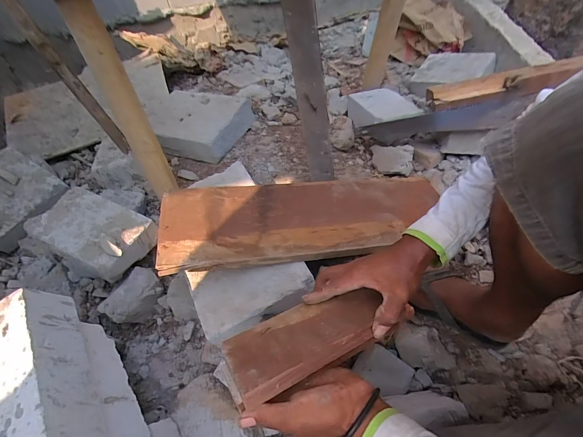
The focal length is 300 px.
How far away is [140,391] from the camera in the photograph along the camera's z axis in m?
0.559

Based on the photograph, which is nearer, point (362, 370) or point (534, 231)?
point (534, 231)

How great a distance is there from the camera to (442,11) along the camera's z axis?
3.553 feet

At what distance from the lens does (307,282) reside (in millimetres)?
521

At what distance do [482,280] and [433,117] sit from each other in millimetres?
423

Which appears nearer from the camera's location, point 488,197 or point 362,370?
point 488,197

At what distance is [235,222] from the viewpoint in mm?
554

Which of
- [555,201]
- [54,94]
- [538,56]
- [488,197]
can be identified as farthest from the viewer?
[54,94]

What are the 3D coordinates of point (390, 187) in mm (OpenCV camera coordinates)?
(219, -69, 674)

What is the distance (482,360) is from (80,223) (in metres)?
0.795

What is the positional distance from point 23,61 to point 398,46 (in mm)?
1525

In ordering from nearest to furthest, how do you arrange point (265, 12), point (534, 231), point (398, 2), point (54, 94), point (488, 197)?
point (534, 231), point (488, 197), point (398, 2), point (54, 94), point (265, 12)

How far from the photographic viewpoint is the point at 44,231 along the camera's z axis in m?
0.581

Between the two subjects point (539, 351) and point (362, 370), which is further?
point (539, 351)

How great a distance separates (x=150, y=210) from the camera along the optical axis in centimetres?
78.0

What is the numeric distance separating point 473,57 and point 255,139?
0.749 m

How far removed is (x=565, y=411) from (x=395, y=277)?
1.362 ft

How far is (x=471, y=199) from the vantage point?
0.375 metres

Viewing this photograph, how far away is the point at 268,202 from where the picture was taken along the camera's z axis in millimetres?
597

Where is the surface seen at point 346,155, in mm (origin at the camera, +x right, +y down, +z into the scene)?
(147, -168, 815)

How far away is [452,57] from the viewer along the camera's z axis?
3.392 ft

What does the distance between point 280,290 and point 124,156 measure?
1.973 feet

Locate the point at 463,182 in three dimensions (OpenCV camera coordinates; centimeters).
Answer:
(22.6, -4.8, 40.0)
